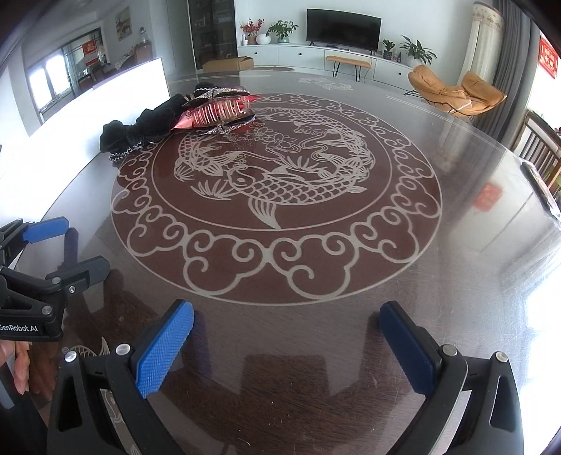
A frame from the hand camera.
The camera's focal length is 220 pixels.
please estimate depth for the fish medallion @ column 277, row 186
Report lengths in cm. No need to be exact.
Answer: 17 centimeters.
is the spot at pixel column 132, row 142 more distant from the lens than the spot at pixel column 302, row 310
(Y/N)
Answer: Y.
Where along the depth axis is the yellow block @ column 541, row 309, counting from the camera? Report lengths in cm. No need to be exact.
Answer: No yellow block in view, so I can't say.
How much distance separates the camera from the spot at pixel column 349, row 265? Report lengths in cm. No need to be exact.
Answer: 13 centimeters.
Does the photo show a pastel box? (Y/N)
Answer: N.
